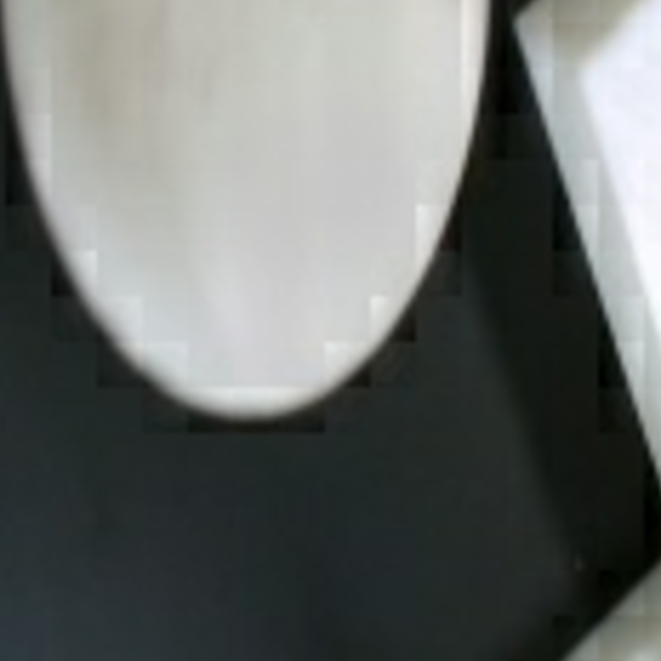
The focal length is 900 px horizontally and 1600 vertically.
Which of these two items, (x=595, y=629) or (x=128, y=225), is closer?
(x=128, y=225)

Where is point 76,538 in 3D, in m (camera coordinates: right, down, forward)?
(-0.044, 0.020, 0.156)

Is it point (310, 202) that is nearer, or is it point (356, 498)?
point (310, 202)

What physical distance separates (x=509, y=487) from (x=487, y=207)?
30 mm

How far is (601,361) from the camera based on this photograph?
6.28 inches

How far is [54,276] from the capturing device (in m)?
0.148

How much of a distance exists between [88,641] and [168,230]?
0.080 m

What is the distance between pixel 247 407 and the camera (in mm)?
108

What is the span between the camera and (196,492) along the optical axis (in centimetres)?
15.6

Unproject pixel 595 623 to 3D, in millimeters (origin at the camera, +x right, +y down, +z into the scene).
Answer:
(49, 31, 167)

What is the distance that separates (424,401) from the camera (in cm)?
15.7

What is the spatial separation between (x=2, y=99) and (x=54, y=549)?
4.4 cm

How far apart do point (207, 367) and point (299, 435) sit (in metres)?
0.055

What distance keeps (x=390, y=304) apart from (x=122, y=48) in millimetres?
35

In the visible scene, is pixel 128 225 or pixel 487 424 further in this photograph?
pixel 487 424

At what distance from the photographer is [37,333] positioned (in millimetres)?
149

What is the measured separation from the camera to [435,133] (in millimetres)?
98

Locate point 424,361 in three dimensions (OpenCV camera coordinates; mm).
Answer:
(16, 3, 156)

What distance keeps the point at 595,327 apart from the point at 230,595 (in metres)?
0.070

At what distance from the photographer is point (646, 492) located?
0.164m

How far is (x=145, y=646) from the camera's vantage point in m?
0.161
